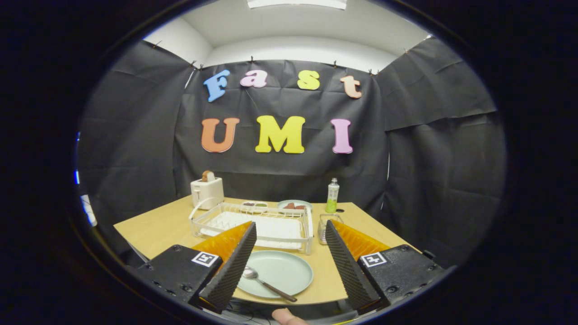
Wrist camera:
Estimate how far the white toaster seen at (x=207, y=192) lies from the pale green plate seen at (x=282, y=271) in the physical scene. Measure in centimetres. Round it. approx. 57 cm
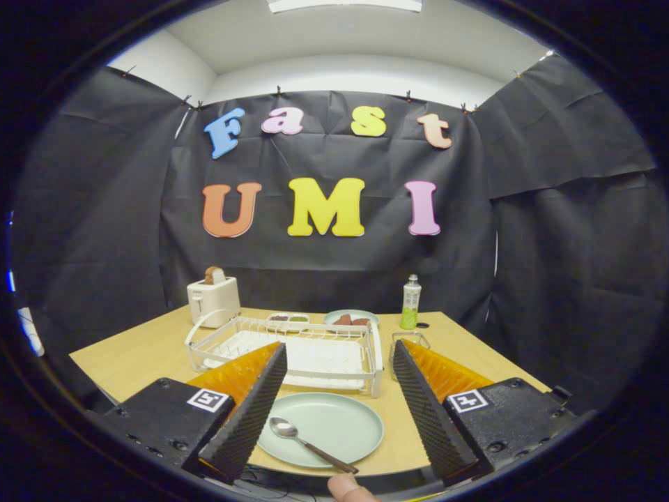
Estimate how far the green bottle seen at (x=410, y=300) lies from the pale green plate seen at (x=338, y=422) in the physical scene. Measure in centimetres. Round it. approx. 54 cm
